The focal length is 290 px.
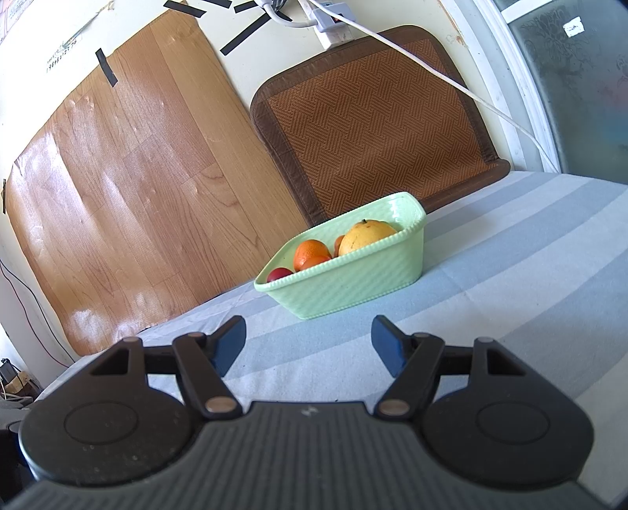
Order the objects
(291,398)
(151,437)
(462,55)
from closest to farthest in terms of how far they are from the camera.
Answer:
(151,437) → (291,398) → (462,55)

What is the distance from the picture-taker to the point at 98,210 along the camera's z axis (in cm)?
51.4

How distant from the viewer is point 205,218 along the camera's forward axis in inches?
20.38

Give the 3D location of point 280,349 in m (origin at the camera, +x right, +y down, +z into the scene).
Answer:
(-0.023, 0.086, 0.247)

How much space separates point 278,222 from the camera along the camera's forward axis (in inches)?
20.29

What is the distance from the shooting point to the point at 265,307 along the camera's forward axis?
1.170 feet

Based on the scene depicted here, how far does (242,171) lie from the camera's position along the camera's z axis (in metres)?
0.487

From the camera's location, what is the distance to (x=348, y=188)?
18.96 inches

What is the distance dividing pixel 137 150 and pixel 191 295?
12.33 inches

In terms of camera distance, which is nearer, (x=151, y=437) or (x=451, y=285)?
(x=151, y=437)

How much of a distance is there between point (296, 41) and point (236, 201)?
0.310m

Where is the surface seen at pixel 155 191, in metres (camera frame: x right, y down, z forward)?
(-0.290, -0.114, 0.503)

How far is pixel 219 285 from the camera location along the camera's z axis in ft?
1.815

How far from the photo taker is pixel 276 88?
419 mm

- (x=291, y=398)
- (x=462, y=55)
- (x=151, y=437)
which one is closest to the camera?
(x=151, y=437)

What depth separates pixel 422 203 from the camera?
17.50 inches

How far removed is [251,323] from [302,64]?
40.1cm

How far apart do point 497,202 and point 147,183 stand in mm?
580

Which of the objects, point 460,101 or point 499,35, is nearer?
point 499,35

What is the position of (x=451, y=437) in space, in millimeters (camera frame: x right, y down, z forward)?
(28, 36, 44)

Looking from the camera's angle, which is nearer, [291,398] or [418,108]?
[291,398]

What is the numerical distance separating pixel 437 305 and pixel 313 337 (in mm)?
106

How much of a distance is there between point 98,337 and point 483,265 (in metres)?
0.807
